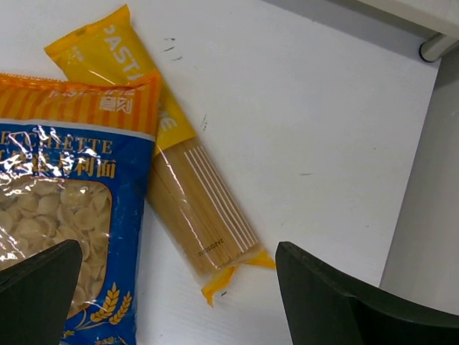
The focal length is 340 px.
Tell me whether the long narrow yellow spaghetti bag at (104, 52) is left or right of the end effector. Format: JSON
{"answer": "left"}
Moving forward 49 centimeters along where it's aimed, does the hand stay short of the long narrow yellow spaghetti bag at (104, 52)? Format: JSON
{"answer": false}
